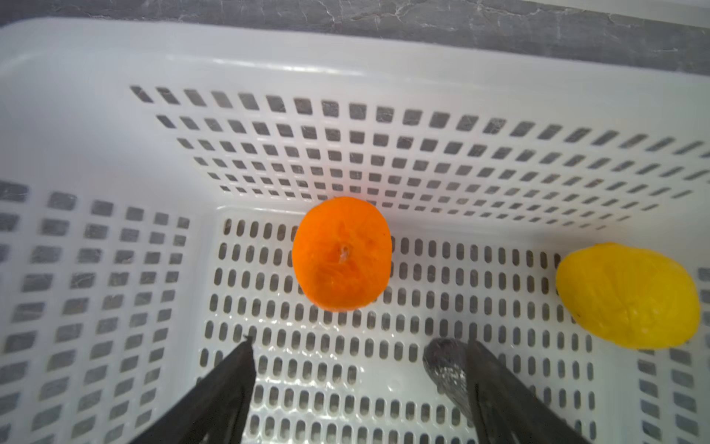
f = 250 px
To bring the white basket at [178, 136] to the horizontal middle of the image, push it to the right.
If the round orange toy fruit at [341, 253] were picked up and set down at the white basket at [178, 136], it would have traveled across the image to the left.
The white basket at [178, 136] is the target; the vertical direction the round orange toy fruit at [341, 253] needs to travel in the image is up.
